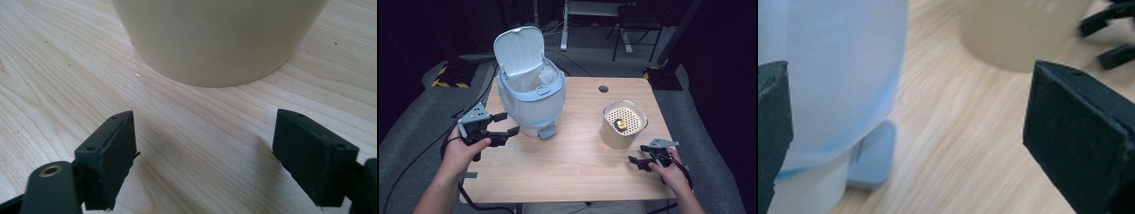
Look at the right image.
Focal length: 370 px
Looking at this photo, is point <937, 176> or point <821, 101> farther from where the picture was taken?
Point <937, 176>.

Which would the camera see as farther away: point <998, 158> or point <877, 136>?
Point <998, 158>.

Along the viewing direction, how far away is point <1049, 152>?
102 millimeters.

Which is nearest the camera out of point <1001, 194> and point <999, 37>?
Point <1001, 194>.

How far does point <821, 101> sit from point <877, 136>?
148 millimeters.

